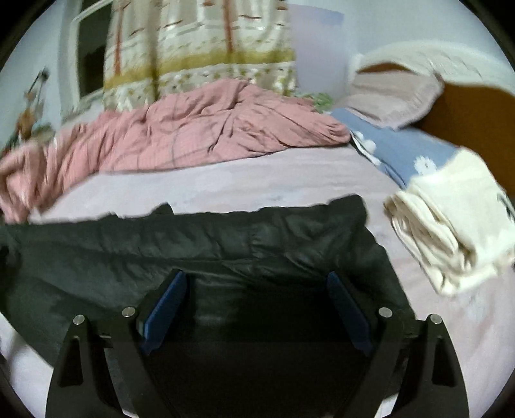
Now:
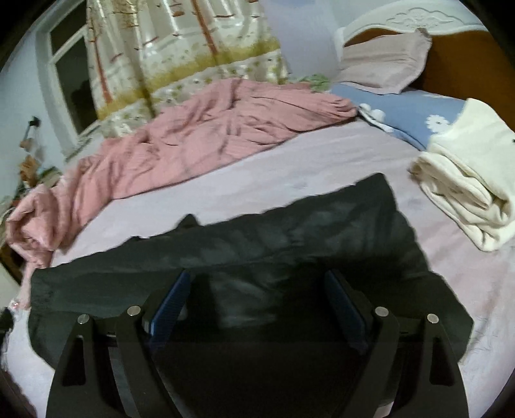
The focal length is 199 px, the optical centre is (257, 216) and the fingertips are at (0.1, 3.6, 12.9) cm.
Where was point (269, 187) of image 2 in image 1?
[247, 193]
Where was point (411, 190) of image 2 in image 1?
[382, 224]
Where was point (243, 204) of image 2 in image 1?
[219, 205]
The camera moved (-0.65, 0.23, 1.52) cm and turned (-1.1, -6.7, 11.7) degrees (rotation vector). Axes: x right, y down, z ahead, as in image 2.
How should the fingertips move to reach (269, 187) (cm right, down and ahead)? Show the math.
In image 1: (247, 193)
Lens distortion: small
Without the rotation = (247, 193) rotated by (1.1, 6.7, -11.7) degrees = (265, 189)
Shift in x = 265 - 269 = -4 px, too small to triangulate
Depth ≈ 33.9 cm
Right of the camera ≈ 2.2 cm
Down from the camera ≈ -5.0 cm
Offset = (right, down, depth) - fingertips = (2.2, -5.0, 33.9) - (0.1, 3.6, 12.9) = (2.1, -8.6, 21.0) cm
Between the fingers? no
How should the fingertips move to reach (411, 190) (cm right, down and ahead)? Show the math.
In image 1: (382, 224)
Lens distortion: too large to triangulate
Depth ≈ 22.9 cm
Right of the camera ≈ 23.3 cm
Down from the camera ≈ -4.0 cm
Offset = (right, down, depth) - fingertips = (23.3, -4.0, 22.9) - (0.1, 3.6, 12.9) = (23.2, -7.6, 10.0) cm
Between the fingers? no
